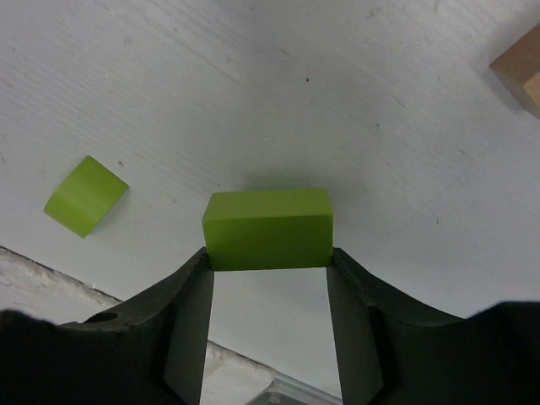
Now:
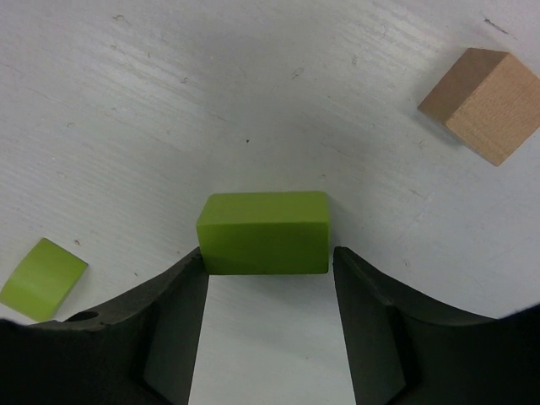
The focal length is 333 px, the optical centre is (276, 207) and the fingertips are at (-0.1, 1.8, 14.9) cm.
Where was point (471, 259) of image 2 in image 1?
[500, 224]
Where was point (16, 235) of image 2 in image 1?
[62, 150]
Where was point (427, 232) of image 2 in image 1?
[465, 193]
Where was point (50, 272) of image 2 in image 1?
[93, 189]
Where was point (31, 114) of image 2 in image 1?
[88, 25]
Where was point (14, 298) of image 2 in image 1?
[59, 211]
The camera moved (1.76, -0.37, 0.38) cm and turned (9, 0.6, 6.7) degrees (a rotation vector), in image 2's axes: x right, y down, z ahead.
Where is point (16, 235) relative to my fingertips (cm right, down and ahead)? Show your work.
Match in image 1: (62, 150)
Lens distortion: small
With the camera's turn undone = (62, 150) rotated by (-9, -0.6, -6.7) degrees = (57, 228)
Disparity in x = 57 − 16 = 41 px
Pixels from centre = 57 − 276 = -219 px
Depth = (focal length × move right − pixels from centre × move ahead) ÷ disparity = (333 × 1.76 − (-219) × 0.38) ÷ 41 = (586.08 − (-83.22)) ÷ 41 = 669.3 ÷ 41 = 16.3 cm
Right of the camera ≈ -12.9 cm
Down from the camera ≈ 1.4 cm
From the fingertips = (right, down, depth) − fingertips = (-12.9, 1.4, 16.3) − (-0.1, 1.8, 14.9) = (-12.8, -0.4, 1.4) cm
Would the fingertips close on that exact spot? no
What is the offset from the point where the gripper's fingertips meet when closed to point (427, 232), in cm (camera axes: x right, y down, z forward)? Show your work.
Match in image 1: (465, 193)
Lens distortion: small
With the camera's turn undone = (465, 193) rotated by (-9, -0.6, -6.7) degrees = (461, 224)
Disparity in x = 461 − 427 = 34 px
Pixels from centre = 461 − 276 = 185 px
Depth = (focal length × move right − pixels from centre × move ahead) ÷ disparity = (333 × 1.76 − 185 × 0.38) ÷ 34 = (586.08 − 70.3) ÷ 34 = 515.78 ÷ 34 = 15.2 cm
Right of the camera = (x − centre x) × depth ÷ focal length = (427 − 276) × 15.2 ÷ 333 = 6.9 cm
Down from the camera = (y − centre y) × depth ÷ focal length = (232 − 207) × 15.2 ÷ 333 = 1.1 cm
From the fingertips = (right, down, depth) − fingertips = (6.9, 1.1, 15.2) − (-0.1, 1.8, 14.9) = (7.0, -0.7, 0.3) cm
Would the fingertips close on that exact spot? no
